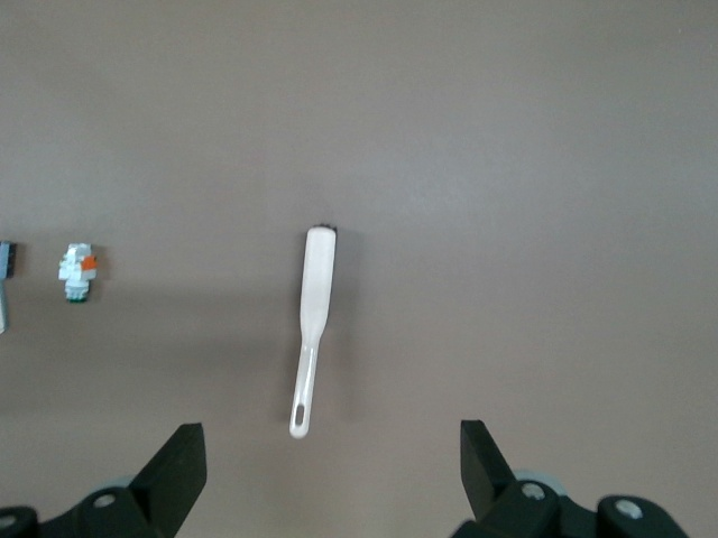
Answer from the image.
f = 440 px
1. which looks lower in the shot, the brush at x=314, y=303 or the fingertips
the fingertips
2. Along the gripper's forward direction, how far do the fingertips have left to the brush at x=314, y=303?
0.42m
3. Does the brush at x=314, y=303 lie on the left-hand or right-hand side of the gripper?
left
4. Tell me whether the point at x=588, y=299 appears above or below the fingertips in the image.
above
